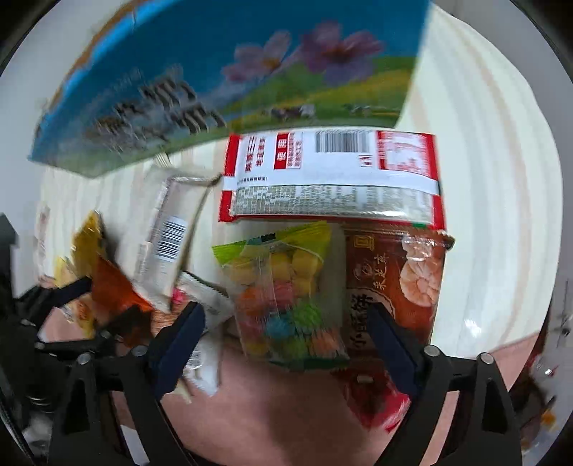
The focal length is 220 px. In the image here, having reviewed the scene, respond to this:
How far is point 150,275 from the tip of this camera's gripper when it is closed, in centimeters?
10.9

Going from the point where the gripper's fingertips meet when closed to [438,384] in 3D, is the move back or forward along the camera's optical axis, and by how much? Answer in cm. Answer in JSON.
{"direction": "back", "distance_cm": 8.1}

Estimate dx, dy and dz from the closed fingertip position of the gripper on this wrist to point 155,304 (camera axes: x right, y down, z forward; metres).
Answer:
(-0.105, 0.013, 0.017)

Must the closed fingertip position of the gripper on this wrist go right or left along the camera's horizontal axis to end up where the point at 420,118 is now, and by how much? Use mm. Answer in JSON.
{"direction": "right", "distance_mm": 92}

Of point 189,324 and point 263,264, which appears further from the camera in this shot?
point 263,264

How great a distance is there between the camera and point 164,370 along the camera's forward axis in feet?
0.205

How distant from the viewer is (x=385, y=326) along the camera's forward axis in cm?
8.8

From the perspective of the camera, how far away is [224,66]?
6.8 cm

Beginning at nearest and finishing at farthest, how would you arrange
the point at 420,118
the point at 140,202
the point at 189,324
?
1. the point at 189,324
2. the point at 420,118
3. the point at 140,202

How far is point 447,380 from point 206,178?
6.78 inches

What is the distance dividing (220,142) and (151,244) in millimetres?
92

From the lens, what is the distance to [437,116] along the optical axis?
0.376ft

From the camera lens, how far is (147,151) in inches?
5.60

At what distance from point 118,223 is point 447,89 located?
30.9 cm

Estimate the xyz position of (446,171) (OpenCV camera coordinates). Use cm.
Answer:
(10.7, -4.7, 11.5)

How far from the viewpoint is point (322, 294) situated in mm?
121

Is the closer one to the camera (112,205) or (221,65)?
(221,65)

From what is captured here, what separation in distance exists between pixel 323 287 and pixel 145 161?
18.0 cm

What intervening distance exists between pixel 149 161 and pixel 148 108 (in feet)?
0.272

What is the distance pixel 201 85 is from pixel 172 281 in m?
0.133

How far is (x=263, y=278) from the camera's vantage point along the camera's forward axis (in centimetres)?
12.4

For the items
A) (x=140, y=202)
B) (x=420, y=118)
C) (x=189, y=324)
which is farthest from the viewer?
(x=140, y=202)

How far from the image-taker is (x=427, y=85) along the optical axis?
0.114 m

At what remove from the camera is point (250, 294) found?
0.415ft

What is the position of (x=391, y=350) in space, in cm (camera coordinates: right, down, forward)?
(4.5, 4.7, 8.0)

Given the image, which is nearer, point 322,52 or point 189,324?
point 322,52

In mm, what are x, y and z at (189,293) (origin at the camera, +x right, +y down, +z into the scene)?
(-72, 38, 147)
